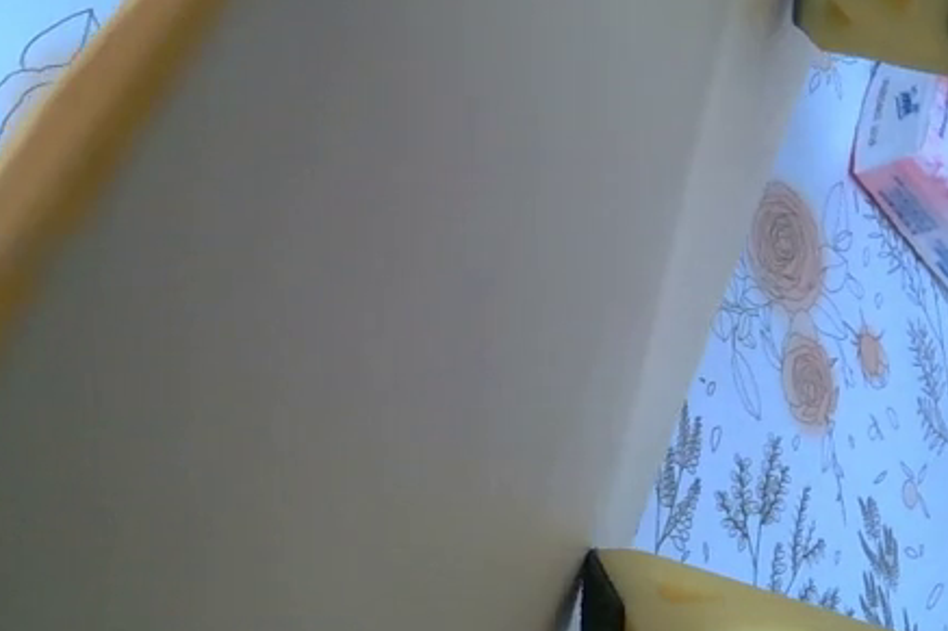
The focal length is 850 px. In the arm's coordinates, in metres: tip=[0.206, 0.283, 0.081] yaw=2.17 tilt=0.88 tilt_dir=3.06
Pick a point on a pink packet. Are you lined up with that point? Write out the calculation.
Pink packet: pixel (940, 172)
Going straight down, the gripper lands at: (238, 542)
Gap right in the picture: about 0.217 m
Gap up in the picture: about 0.099 m
Picture right, in the arm's axes = (cos(yaw), sin(yaw)) = (cos(2.17), sin(2.17)) = (-0.564, 0.826)
Picture up, in the arm's axes = (-sin(yaw), cos(yaw)) = (-0.826, -0.564)
Move = gap right * picture right + gap up * picture up = 0.217 * (-0.564, 0.826) + 0.099 * (-0.826, -0.564) = (-0.204, 0.123) m
Goal = tip + move = (0.206, 0.283) + (-0.204, 0.123) = (0.002, 0.406) m
Length of the move = sqrt((-0.204)^2 + 0.123^2) = 0.238 m
Lined up (within 0.02 m)? 0.238 >= 0.02, so no
